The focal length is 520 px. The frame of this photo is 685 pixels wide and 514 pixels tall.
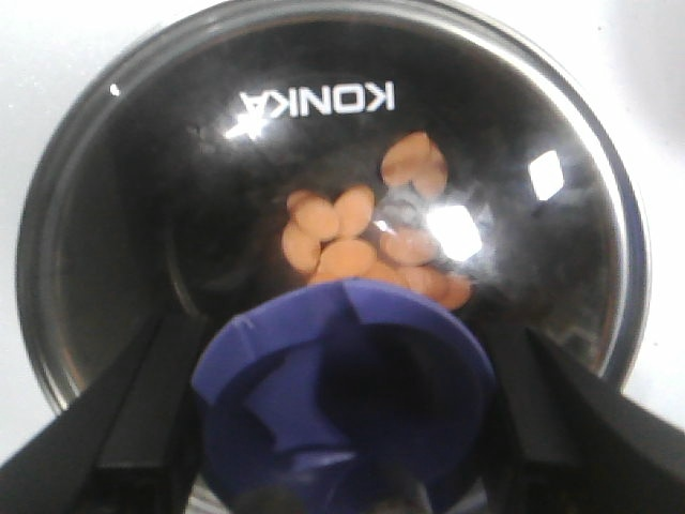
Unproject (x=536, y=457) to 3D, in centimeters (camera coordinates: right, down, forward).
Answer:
(2.8, 3.2, 7.6)

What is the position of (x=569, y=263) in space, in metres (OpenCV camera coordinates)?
(0.083, 0.011, 0.192)

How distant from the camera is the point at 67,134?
169 millimetres

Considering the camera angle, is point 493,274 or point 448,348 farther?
point 493,274

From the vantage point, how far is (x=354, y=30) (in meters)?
0.189

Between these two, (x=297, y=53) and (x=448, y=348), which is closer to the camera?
(x=448, y=348)

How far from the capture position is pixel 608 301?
179 mm

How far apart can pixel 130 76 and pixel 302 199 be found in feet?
0.281

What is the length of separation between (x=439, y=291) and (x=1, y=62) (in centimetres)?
21.7

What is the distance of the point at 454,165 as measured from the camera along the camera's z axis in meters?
0.227

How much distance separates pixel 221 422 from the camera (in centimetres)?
8.9

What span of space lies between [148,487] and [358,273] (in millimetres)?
169

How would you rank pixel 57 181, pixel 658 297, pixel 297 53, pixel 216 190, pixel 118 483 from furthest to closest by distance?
pixel 658 297 → pixel 216 190 → pixel 297 53 → pixel 57 181 → pixel 118 483

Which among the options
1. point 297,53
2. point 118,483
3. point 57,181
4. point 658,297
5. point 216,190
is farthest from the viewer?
point 658,297

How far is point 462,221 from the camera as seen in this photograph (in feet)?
0.757

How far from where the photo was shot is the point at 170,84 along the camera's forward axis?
185mm

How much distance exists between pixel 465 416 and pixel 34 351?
0.479ft

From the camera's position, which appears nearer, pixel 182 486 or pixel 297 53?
pixel 182 486

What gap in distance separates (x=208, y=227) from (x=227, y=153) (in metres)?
0.034

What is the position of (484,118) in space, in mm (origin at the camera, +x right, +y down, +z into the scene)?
(55, -45, 206)

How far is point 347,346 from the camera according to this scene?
87 mm

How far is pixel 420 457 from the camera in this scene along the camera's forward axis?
0.092 meters
